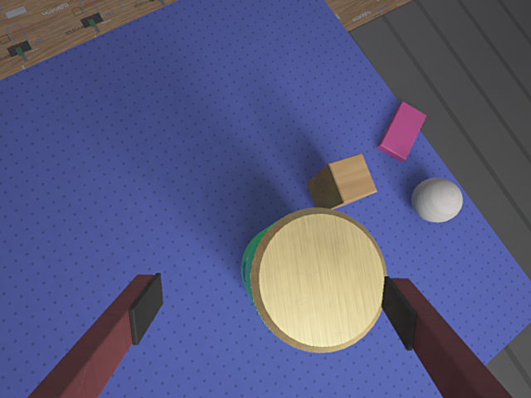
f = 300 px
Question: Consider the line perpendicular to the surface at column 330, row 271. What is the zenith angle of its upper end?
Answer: 0°.

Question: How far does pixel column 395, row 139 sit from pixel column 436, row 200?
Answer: 70 mm.

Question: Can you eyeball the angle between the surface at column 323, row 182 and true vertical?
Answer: 0°.

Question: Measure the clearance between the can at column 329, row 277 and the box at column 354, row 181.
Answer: 20 mm.

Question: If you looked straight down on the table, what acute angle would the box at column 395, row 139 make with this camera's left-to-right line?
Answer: 61°.

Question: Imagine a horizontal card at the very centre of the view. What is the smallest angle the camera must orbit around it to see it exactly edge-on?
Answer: 77°.

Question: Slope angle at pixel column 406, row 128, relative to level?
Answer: 0°.

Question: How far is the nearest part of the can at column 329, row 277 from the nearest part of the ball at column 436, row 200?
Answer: 91 mm.

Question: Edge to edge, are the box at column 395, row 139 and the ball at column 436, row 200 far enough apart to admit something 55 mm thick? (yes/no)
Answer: No.

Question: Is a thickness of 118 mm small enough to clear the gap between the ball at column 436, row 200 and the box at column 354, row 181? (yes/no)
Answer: No.

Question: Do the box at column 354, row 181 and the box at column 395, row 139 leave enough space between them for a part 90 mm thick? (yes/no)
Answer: No.

